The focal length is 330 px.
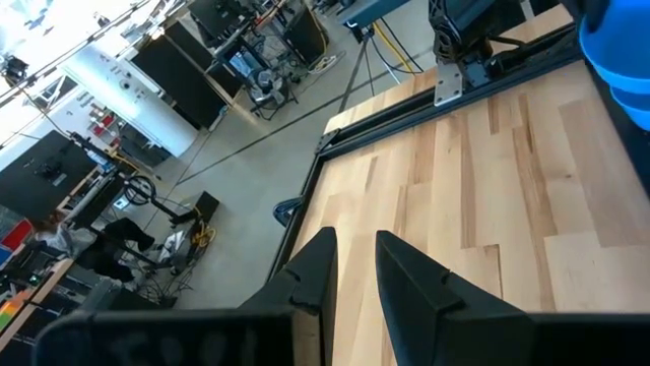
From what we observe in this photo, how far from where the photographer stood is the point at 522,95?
0.491m

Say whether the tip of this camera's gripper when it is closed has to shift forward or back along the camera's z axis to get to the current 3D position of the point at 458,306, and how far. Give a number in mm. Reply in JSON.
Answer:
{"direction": "back", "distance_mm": 50}

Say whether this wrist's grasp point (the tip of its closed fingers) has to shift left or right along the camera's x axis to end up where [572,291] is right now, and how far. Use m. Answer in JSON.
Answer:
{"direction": "right", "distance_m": 0.212}

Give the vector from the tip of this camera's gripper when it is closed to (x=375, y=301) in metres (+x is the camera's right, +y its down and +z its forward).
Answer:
(0.051, 0.130, 0.317)

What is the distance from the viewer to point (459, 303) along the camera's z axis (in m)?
0.061

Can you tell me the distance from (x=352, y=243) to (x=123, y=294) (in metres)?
2.468

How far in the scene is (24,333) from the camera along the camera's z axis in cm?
221.4

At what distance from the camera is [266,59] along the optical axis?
4.589 m

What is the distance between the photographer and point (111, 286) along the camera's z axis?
2452mm

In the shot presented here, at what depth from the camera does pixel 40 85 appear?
173.92 inches

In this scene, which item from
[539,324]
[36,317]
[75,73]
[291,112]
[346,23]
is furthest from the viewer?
[75,73]

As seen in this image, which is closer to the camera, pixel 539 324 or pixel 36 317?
pixel 539 324

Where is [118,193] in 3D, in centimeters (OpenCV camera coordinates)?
(-185.0, 6.7, 288.2)

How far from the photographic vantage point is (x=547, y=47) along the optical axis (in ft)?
1.673

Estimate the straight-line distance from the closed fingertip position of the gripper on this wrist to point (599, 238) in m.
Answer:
0.318

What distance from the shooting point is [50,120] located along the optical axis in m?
4.459

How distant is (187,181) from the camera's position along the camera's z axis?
4.954 metres

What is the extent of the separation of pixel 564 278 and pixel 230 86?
582.0 centimetres

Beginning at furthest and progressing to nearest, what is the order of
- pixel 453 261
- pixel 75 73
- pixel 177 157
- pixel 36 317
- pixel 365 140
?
1. pixel 177 157
2. pixel 75 73
3. pixel 36 317
4. pixel 365 140
5. pixel 453 261

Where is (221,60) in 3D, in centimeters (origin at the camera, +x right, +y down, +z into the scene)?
(-133.9, -158.7, 414.2)

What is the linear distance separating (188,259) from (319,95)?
2281 mm

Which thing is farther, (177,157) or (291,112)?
(177,157)

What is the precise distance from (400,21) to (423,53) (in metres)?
1.050

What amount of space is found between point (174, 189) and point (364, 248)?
5179 millimetres

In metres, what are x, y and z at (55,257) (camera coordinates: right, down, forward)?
(-2.304, 0.605, 2.750)

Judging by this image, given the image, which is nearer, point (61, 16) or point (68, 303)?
point (68, 303)

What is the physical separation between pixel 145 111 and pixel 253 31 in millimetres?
2230
